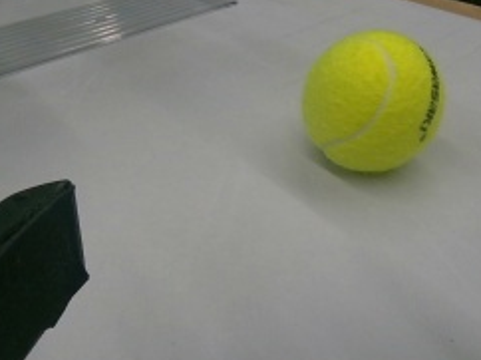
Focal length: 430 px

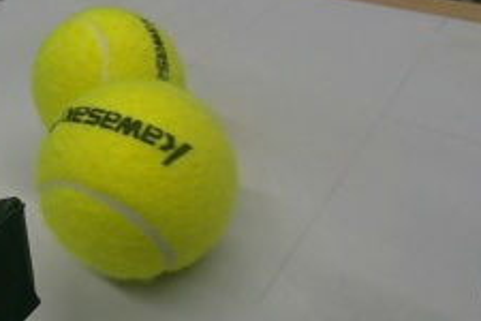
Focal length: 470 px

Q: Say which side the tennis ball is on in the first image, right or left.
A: Right
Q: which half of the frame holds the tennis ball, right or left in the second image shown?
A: Left
